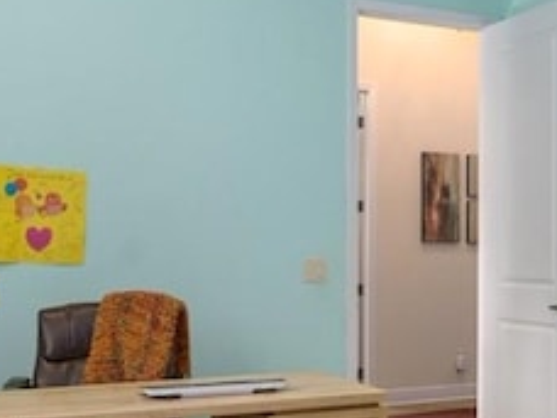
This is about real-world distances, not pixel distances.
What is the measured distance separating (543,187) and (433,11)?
114cm

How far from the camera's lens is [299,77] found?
15.2ft

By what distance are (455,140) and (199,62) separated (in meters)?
3.00

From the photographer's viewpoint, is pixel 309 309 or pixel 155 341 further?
pixel 309 309

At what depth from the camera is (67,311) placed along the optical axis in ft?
12.6

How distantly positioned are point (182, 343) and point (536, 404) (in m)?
1.99

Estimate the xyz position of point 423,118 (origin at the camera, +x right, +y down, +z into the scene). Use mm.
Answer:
(1072, -665, 6830)

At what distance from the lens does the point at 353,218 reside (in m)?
4.70

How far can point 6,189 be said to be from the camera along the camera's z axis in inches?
163

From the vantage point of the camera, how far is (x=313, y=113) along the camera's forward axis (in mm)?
4644

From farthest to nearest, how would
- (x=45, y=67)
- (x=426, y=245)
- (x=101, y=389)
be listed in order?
(x=426, y=245) > (x=45, y=67) > (x=101, y=389)

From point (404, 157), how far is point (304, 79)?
2.30 m

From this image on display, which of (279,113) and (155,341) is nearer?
(155,341)

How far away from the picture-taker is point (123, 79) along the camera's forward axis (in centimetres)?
434

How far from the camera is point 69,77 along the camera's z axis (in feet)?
14.0

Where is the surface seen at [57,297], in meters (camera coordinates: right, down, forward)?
(-0.92, 0.38, 4.20)

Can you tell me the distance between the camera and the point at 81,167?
426cm

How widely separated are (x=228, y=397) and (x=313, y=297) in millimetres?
1876

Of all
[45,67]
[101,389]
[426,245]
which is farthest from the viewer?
[426,245]

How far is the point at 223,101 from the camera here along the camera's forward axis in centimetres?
449

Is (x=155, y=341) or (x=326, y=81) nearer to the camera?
(x=155, y=341)

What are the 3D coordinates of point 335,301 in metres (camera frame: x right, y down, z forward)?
(0.29, 0.46, 4.64)

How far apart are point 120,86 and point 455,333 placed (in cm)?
355
